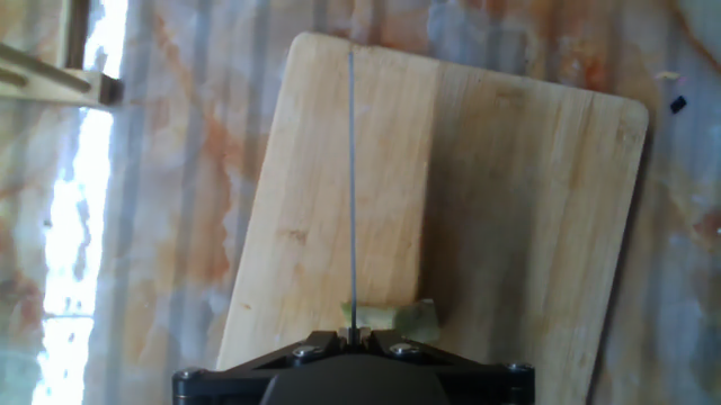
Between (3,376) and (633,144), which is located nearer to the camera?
(633,144)

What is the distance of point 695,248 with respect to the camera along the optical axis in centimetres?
34.1

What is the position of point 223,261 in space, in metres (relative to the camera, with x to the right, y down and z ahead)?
(-0.096, 0.043, 0.347)

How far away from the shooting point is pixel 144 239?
0.348 meters

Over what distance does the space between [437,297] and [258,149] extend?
156mm

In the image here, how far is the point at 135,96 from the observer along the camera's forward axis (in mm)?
350

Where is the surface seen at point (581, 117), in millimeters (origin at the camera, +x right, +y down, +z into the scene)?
(139, -51, 327)

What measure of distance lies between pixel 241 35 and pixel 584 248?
26.7cm

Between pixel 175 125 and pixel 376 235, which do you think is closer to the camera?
pixel 376 235

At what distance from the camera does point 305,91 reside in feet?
1.080

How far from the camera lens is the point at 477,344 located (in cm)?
32.7

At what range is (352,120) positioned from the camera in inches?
12.91

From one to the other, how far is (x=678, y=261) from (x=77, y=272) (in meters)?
0.406

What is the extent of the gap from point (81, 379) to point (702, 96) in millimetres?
461

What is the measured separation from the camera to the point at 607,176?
1.069ft

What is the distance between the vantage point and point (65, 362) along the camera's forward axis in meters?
0.348

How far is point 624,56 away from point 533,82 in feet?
0.233

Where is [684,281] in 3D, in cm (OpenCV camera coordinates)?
(21.4, 5.6, 34.1)

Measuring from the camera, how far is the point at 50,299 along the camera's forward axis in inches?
13.73

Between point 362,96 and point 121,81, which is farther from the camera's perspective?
point 121,81

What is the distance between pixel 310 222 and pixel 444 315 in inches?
4.14
